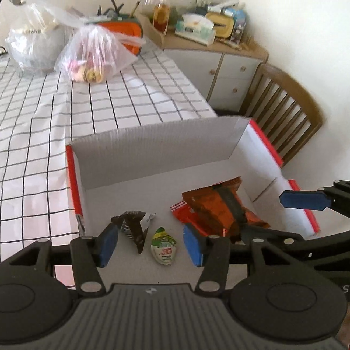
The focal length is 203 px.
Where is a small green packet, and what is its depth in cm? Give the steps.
Pixel: (164, 246)
Opposite edges: (150, 244), (176, 247)
Size in the image = sqrt((176 - 150)^2 + (247 - 244)^2) = 26 px
Physical size: about 3.5 cm
Distance = focal length * physical size / size in the image = 203 * 3.5 / 26 = 27.3 cm
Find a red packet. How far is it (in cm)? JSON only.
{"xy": [176, 208], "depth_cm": 29.6}
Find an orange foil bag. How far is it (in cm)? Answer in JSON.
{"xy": [220, 208], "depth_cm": 22.9}
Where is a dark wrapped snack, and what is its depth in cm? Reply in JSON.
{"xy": [132, 224], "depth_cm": 24.7}
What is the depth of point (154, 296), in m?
0.056
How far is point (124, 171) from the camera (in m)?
0.303
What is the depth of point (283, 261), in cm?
6.9
